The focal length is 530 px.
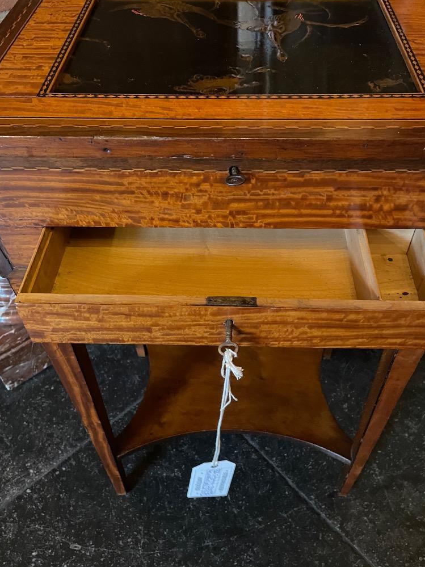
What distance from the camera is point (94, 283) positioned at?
767 millimetres

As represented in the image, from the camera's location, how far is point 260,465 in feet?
3.46

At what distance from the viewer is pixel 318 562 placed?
924 mm

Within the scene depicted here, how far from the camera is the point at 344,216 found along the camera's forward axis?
71 centimetres

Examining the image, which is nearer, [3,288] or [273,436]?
[273,436]

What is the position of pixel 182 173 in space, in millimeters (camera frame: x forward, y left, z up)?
(664, 37, 138)

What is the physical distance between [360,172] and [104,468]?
0.75 m

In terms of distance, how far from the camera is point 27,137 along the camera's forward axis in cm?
63

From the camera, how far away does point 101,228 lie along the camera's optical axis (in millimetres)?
864

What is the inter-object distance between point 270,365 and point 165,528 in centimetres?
36

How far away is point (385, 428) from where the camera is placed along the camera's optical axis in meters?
1.09

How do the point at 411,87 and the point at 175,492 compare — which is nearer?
the point at 411,87

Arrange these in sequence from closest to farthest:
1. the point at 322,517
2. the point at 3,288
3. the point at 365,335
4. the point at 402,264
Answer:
the point at 365,335, the point at 402,264, the point at 322,517, the point at 3,288

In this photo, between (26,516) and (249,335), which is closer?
(249,335)

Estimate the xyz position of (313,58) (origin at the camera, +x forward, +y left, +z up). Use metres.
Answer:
(0.76, -0.15, 0.32)

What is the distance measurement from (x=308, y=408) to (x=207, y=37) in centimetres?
68

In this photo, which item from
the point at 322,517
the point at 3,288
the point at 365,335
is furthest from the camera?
the point at 3,288

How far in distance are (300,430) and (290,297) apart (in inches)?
13.5

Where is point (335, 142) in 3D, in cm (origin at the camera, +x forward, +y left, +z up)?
(62, -14, 17)

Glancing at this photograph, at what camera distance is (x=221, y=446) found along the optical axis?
1085mm

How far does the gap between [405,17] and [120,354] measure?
892mm

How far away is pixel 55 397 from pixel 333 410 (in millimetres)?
603

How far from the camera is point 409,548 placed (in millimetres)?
936
